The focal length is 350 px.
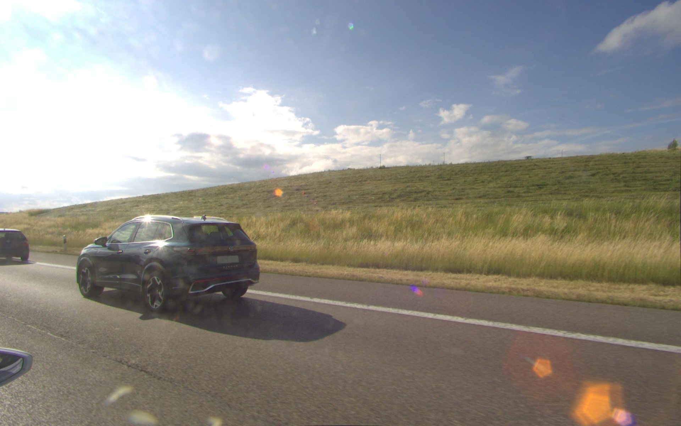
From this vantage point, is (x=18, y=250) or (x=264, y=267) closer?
(x=264, y=267)

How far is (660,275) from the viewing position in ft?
29.0

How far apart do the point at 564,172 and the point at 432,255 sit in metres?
41.6

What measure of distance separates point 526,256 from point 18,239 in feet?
67.8

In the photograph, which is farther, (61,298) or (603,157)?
(603,157)

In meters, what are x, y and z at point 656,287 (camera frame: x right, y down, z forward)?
(7.74, 1.59, 8.54)

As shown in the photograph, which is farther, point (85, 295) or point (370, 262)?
point (370, 262)

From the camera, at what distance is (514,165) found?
203ft

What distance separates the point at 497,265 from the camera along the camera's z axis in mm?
11019

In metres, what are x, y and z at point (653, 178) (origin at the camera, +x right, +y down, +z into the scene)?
(30.25, -3.84, 33.72)

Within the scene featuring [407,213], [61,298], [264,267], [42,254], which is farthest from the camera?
[407,213]

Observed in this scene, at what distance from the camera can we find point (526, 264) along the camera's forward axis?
10.7 meters

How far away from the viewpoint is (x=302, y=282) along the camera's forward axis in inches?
376

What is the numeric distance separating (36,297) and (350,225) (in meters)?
18.1

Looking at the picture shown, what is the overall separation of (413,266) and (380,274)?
6.03 feet

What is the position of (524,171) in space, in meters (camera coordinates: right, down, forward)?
(26.66, -6.70, 50.47)

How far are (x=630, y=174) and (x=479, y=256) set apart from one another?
37201 mm

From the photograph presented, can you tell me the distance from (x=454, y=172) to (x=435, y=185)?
14101 mm

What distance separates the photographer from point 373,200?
1594 inches

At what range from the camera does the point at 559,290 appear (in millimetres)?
8405

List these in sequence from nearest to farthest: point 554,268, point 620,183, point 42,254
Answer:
point 554,268 → point 42,254 → point 620,183

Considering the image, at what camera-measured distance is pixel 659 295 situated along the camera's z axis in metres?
7.66

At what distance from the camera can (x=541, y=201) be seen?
2968cm
